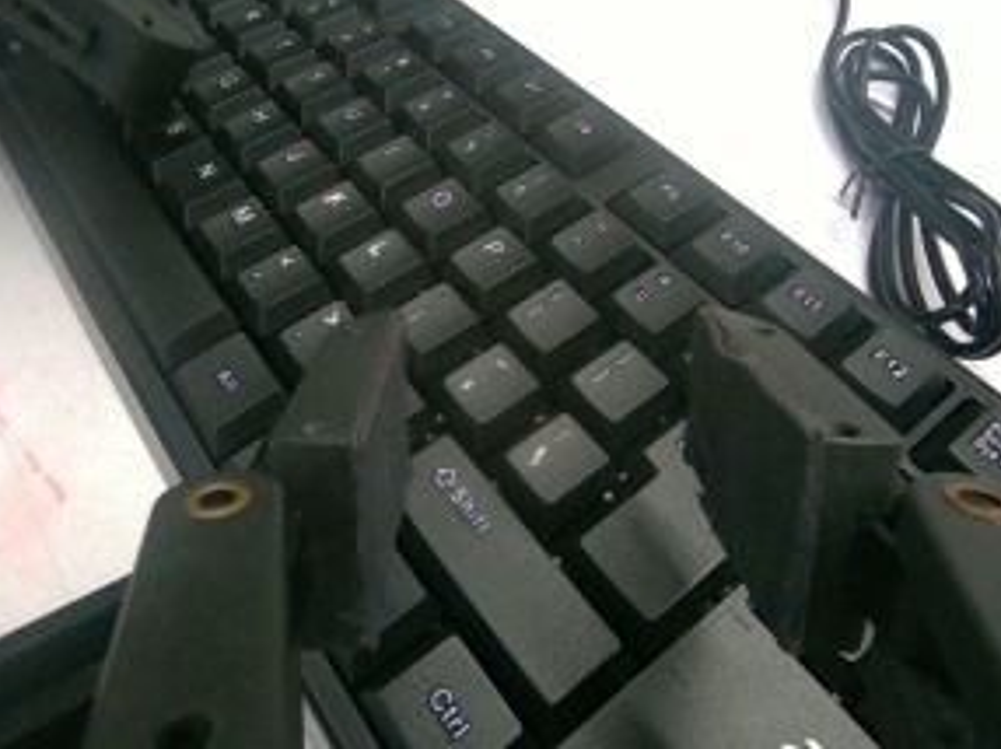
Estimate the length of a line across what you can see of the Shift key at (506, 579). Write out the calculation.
Actual span ≈ 1.7 cm
Edge pixels: (460, 618), (544, 549)
Span in pixels = √((544 - 460)² + (618 - 549)²) = 109 px
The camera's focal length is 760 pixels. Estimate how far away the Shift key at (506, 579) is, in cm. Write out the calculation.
Distance = focal length · actual span / span in pixels = 760 · 1.7 / 109 = 11.9 cm
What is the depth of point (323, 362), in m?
0.09
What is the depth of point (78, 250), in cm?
17.1
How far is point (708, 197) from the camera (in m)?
0.17
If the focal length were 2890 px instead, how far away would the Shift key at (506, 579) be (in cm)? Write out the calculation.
Distance = focal length · actual span / span in pixels = 2890 · 1.7 / 109 = 45.1 cm
